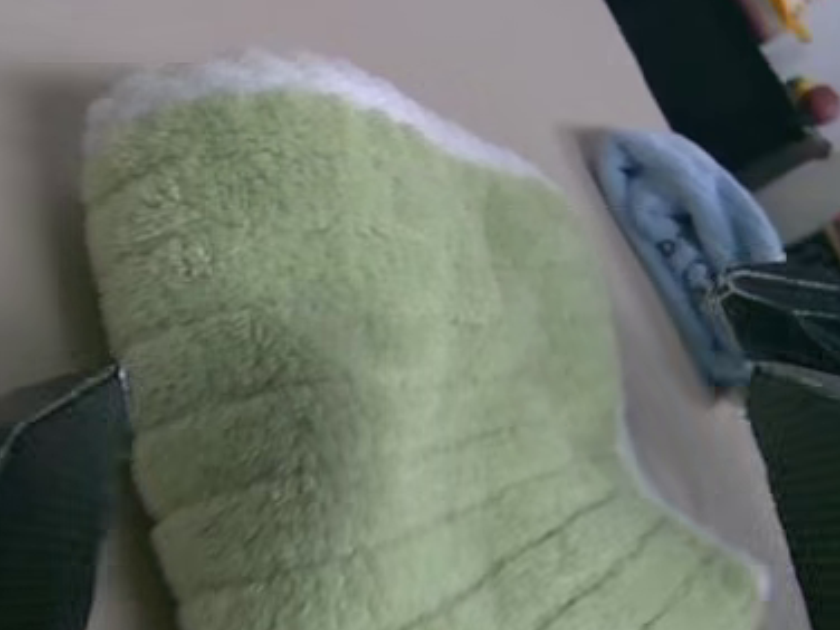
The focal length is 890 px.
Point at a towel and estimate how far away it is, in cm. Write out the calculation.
Location: (693, 224)
Endpoints: (648, 273), (761, 209)
Apparent size = sqrt((761 - 648)^2 + (273 - 209)^2) = 130 px
Physical size ≈ 6.5 cm
Distance from the camera = focal length * physical size / apparent size = 890 * 6.5 / 130 = 44.5 cm
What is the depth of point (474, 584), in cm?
15.5
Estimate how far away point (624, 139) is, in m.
0.464
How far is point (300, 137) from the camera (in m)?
0.140
